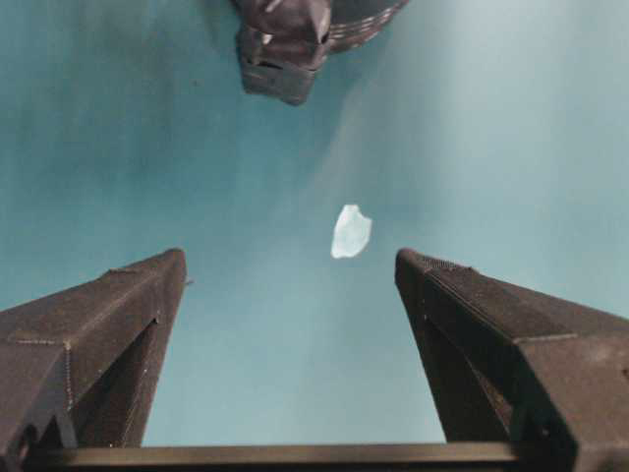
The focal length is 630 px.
From the viewpoint of this photo, point (506,236) is 21.3 cm away.
From the viewpoint of this photo, point (358,252) is 20.9 cm away.
In this image, the depth of point (286,327) is roughly 20.6 cm.
From the viewpoint of this photo, point (95,235) is 20.4 cm away.
Along the camera's viewing axis, point (49,229) is 20.3 cm out.
distance from point (429,95) to point (506,236) is roughly 5.5 cm
